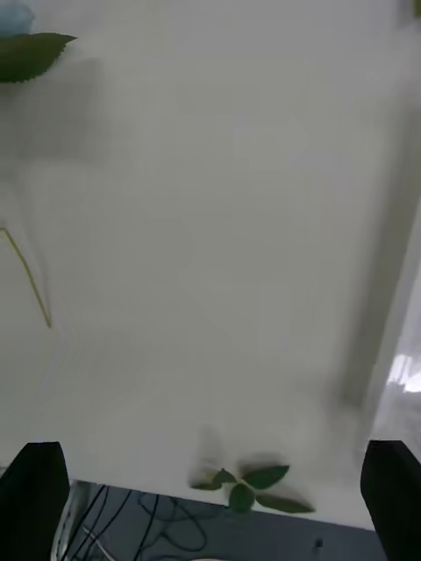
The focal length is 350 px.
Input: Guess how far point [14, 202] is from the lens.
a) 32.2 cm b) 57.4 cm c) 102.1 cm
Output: a)
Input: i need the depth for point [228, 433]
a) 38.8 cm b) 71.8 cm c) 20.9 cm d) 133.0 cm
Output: a)
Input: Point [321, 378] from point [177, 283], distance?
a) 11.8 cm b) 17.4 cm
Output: b)
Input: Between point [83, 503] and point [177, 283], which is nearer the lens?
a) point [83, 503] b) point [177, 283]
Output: b)
